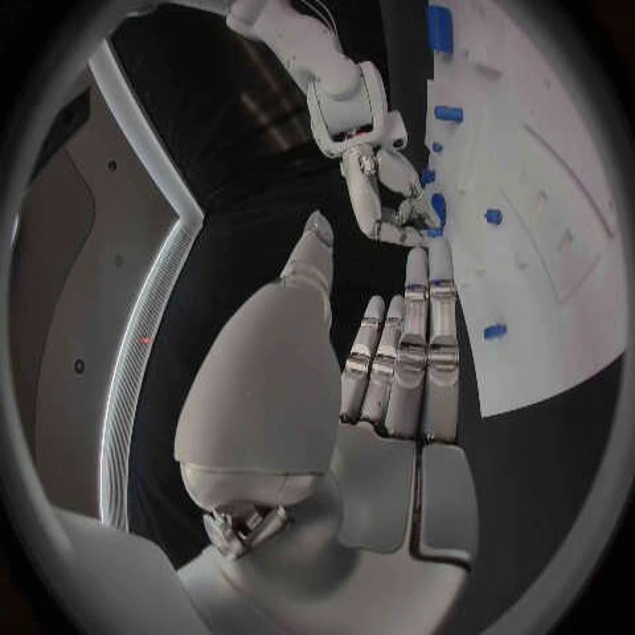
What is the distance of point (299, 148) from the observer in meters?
1.17

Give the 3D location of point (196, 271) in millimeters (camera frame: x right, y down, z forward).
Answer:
(-967, -283, 1176)

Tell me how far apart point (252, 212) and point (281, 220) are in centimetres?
35.1

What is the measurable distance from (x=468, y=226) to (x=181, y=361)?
1308 mm

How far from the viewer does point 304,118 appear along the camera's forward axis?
0.99 m

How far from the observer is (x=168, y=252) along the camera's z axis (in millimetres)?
1077

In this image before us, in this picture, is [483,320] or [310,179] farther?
[310,179]

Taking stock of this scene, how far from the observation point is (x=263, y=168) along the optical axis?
1.30 metres

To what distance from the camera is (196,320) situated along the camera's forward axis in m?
0.98

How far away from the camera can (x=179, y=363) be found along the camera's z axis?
34.92 inches

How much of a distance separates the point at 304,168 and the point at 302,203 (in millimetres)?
365

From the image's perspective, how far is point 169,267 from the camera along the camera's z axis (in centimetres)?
109.8

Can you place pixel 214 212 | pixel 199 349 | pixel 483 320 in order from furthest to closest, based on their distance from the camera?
1. pixel 214 212
2. pixel 199 349
3. pixel 483 320

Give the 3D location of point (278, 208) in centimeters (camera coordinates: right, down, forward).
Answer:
(-31.5, -63.7, 119.8)

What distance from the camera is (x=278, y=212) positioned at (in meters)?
1.18

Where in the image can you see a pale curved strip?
(151,316)

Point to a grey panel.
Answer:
(73, 304)

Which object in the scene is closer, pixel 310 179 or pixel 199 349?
pixel 199 349

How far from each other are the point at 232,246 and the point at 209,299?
35.7cm
